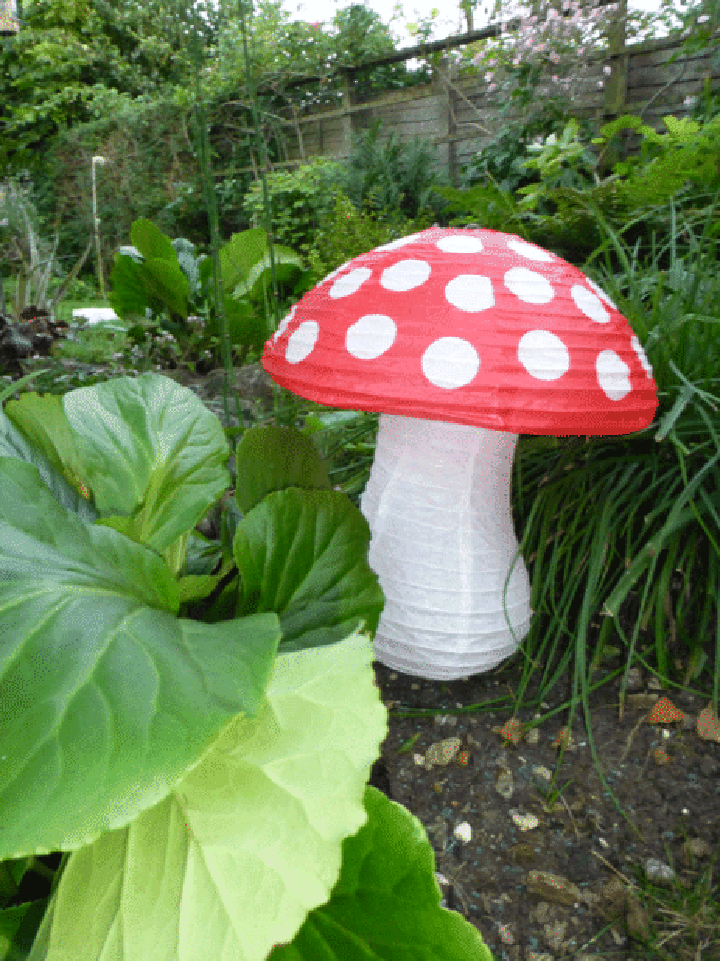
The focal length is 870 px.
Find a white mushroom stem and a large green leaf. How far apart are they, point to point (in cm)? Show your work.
White mushroom stem: pixel (445, 548), depth ≈ 84.5 cm
Large green leaf: pixel (150, 453), depth ≈ 60.7 cm
Offset in the image plane ≈ 24.4 cm
Depth offset = 84.5 − 60.7 = 23.8 cm
Distance = √(offset in the image plane² + depth offset²) = √(24.4² + 23.8²) = 34.1 cm
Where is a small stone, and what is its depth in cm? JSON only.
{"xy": [552, 888], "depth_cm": 70.7}
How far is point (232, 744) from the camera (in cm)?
48.1
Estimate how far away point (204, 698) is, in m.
0.434
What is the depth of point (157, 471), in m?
0.599
